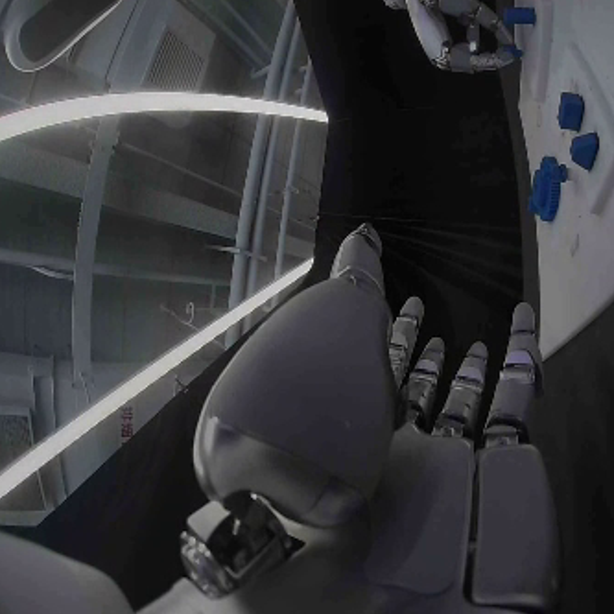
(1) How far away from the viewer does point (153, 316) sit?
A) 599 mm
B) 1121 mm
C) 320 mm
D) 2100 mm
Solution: D) 2100 mm
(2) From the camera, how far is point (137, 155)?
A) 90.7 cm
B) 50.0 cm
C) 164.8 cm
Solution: C) 164.8 cm
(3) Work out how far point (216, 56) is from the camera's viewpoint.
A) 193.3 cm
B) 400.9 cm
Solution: A) 193.3 cm
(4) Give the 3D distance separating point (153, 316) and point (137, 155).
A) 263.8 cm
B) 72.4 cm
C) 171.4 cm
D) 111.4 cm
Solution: D) 111.4 cm
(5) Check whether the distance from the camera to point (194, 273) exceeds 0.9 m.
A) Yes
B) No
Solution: A) Yes
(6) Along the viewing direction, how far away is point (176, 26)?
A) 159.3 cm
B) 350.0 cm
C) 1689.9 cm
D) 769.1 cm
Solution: A) 159.3 cm
